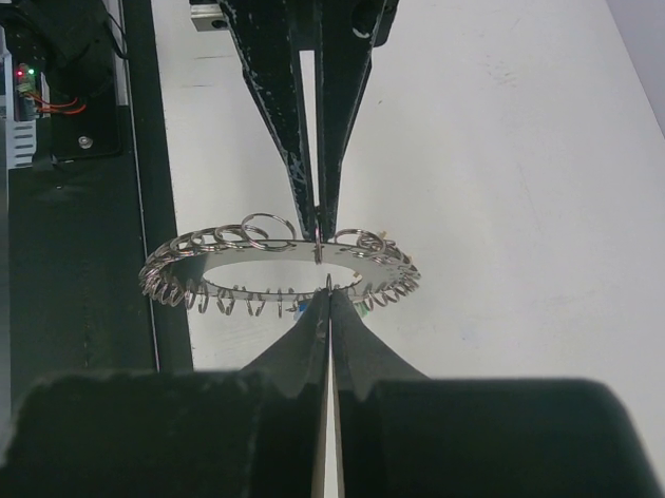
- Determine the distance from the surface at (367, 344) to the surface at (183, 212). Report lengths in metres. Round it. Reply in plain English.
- It's about 0.41 meters.
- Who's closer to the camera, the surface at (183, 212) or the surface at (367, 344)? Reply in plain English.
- The surface at (367, 344) is closer to the camera.
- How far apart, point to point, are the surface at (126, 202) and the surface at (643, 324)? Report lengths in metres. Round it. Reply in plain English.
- Around 0.65 meters, point to point.
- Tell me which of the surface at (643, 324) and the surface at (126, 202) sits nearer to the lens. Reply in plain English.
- The surface at (126, 202), by the look of it.
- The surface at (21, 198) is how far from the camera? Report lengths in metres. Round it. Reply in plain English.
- Around 0.43 meters.
